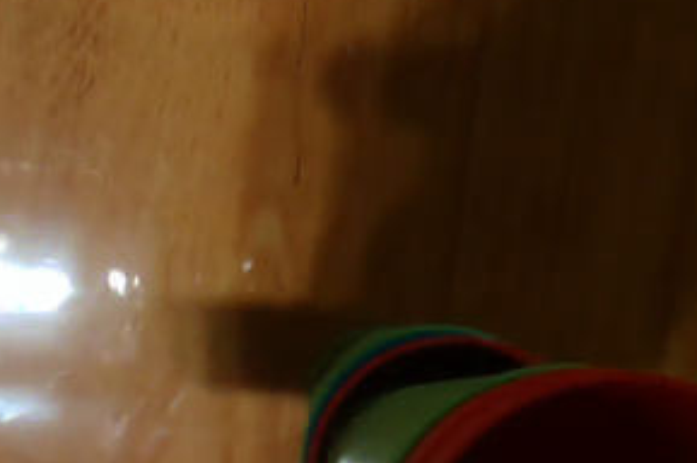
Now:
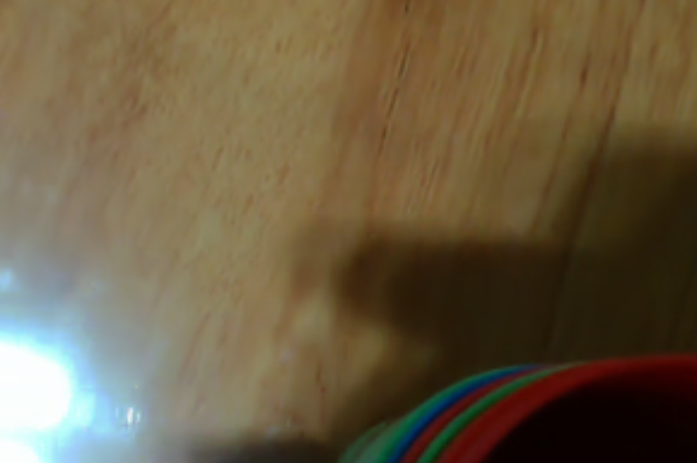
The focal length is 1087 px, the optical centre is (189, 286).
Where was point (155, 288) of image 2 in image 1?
[127, 231]
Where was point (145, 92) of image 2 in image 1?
[90, 66]
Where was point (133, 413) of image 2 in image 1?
[129, 330]
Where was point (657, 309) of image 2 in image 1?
[547, 178]
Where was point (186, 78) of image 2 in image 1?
[123, 48]
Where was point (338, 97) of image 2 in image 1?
[254, 42]
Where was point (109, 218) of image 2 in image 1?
[79, 178]
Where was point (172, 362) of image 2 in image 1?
[152, 290]
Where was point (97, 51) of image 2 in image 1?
[43, 37]
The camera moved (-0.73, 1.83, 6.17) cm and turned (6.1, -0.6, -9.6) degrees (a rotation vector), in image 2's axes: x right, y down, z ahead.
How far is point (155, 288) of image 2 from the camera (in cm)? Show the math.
Same point in image 1: (127, 231)
Lens distortion: small
With the camera's turn undone = (127, 231) rotated by (-6.1, 0.6, 9.6) degrees = (139, 338)
Shift in y = 338 - 288 = 50 px
Pixels from centre = 338 - 286 = 52 px
Depth = (focal length × move down - pixels from centre × move ahead) / shift = (1087 × 1.83 - 52 × 6.17) / 50 = (1989.21 - 320.84) / 50 = 1668.37 / 50 = 33.4 cm
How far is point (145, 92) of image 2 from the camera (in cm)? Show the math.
Same point in image 1: (90, 66)
Lens distortion: small
With the camera's turn undone = (90, 66) rotated by (-6.1, 0.6, 9.6) degrees = (131, 172)
Shift in y = 172 - 92 = 80 px
Pixels from centre = 172 - 286 = -114 px
Depth = (focal length × move down - pixels from centre × move ahead) / shift = (1087 × 1.83 - (-114) × 6.17) / 80 = (1989.21 - (-703.38)) / 80 = 2692.59 / 80 = 33.7 cm
